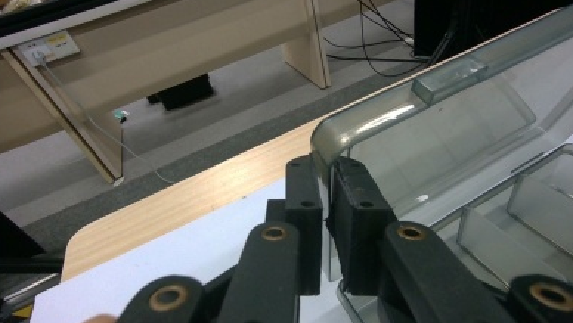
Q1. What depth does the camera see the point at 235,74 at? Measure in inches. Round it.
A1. That's 86 inches.

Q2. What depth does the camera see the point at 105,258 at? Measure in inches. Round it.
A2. That's 13 inches.

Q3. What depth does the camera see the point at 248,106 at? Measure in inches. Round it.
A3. That's 72 inches.

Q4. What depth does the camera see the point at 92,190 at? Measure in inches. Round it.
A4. That's 60 inches.

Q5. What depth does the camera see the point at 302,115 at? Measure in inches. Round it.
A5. That's 64 inches.

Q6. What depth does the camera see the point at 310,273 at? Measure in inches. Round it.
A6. That's 3 inches.

